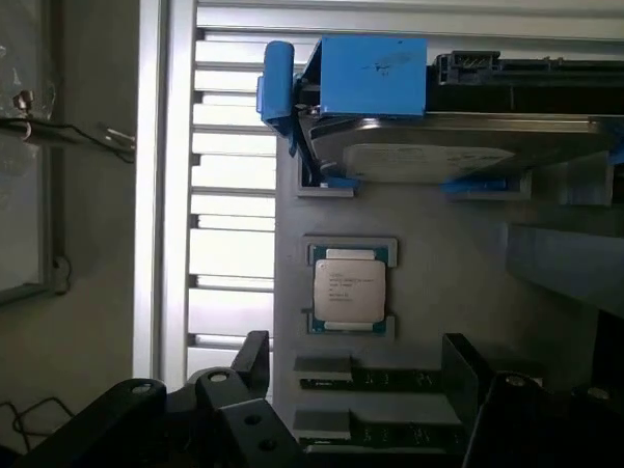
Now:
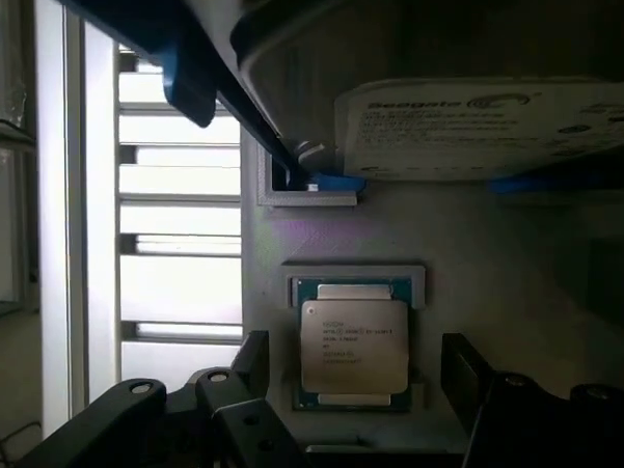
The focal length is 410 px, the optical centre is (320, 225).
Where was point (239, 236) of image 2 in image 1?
[273, 217]
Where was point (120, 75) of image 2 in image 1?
[194, 105]
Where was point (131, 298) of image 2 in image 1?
[196, 258]
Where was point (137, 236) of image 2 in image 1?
[199, 216]
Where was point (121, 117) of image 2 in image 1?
[194, 134]
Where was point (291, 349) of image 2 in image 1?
[307, 293]
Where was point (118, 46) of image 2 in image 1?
[194, 85]
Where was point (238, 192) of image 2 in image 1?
[273, 187]
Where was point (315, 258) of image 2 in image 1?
[324, 233]
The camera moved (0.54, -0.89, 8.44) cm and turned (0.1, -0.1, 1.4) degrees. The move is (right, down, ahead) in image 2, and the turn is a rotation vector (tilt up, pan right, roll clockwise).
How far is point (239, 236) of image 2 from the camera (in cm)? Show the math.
Same point in image 1: (273, 217)
Lens distortion: small
Corrected for the turn = (273, 217) rotated by (-0.1, 0.1, -1.4) degrees = (274, 219)
Shift in x = 274 - 239 = 35 px
Pixels from centre = 274 - 320 = -46 px
Depth = (focal length · move right - pixels from centre · move ahead) / shift = (410 · 0.54 - (-46) · 8.44) / 35 = (221.4 - (-388.24)) / 35 = 609.64 / 35 = 17.4 cm
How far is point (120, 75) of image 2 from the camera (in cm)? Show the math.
Same point in image 1: (194, 105)
Lens distortion: small
Corrected for the turn = (194, 105) rotated by (-0.1, 0.1, -1.4) degrees = (192, 109)
Shift in x = 192 - 120 = 72 px
Pixels from centre = 192 - 320 = -128 px
Depth = (focal length · move right - pixels from centre · move ahead) / shift = (410 · 0.54 - (-128) · 8.44) / 72 = (221.4 - (-1080.32)) / 72 = 1301.72 / 72 = 18.1 cm
